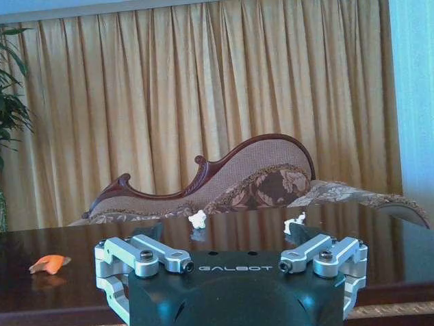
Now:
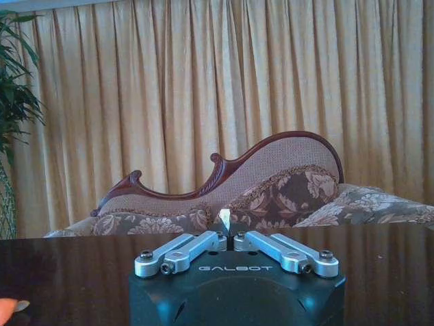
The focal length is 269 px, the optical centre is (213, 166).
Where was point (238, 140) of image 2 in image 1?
[220, 143]
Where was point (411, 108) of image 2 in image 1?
[374, 111]
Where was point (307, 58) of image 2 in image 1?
[281, 67]
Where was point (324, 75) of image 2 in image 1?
[297, 83]
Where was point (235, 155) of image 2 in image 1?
[218, 157]
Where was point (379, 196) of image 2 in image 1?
[342, 188]
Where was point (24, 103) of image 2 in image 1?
[12, 112]
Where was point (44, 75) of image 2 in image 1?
[31, 84]
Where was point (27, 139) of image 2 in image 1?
[16, 146]
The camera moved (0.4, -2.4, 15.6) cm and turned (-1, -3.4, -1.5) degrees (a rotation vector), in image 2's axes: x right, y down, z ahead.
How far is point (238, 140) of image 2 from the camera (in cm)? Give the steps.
Match in image 1: (220, 143)
Lens distortion: small
Corrected for the turn = (220, 143) rotated by (1, 3.4, 1.5) degrees = (237, 139)
Shift in x = 237 - 238 = -1 px, too small to triangulate
Estimated depth: about 227.8 cm
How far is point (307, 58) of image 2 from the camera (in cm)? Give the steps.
Match in image 1: (281, 67)
Lens distortion: small
Corrected for the turn = (281, 67) rotated by (1, 3.4, 1.5) degrees = (301, 62)
Shift in x = 301 - 307 = -6 px, too small to triangulate
Estimated depth: about 225.4 cm
